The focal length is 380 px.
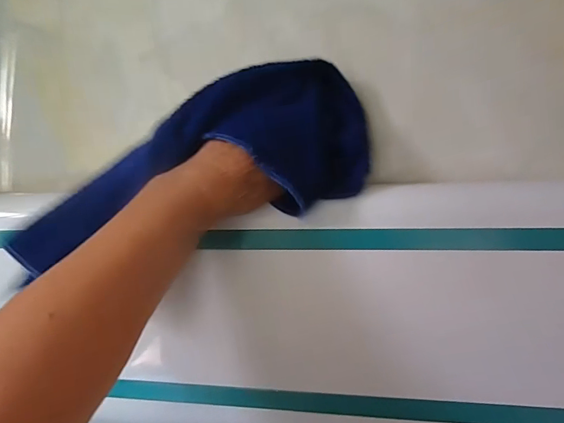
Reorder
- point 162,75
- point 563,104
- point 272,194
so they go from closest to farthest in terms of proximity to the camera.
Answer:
1. point 272,194
2. point 563,104
3. point 162,75

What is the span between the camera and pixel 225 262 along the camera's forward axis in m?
0.283

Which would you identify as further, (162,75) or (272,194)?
(162,75)

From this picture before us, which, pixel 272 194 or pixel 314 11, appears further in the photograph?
pixel 314 11

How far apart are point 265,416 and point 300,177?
0.195m

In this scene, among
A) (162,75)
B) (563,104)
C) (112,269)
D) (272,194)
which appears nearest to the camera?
(112,269)

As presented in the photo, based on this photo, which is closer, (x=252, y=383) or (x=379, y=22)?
(x=252, y=383)

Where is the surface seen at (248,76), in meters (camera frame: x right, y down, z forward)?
(-0.025, -0.100, 0.289)

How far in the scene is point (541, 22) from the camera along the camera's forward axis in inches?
11.63

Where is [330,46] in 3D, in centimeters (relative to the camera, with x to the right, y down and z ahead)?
(4.1, -13.8, 32.7)

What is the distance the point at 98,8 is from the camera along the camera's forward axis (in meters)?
0.376

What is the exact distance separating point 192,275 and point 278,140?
0.390 ft

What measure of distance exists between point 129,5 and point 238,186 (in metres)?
0.245

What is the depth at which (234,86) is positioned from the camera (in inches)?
11.24

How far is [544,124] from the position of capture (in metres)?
0.301

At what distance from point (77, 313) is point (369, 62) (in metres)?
0.275

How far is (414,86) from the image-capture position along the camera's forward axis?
0.304 metres

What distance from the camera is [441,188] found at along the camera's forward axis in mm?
303

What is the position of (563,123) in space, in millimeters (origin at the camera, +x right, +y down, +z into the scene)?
(216, -67, 298)

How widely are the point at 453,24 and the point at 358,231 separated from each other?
186mm

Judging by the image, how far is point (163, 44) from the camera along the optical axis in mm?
357

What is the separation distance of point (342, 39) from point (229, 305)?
235 mm
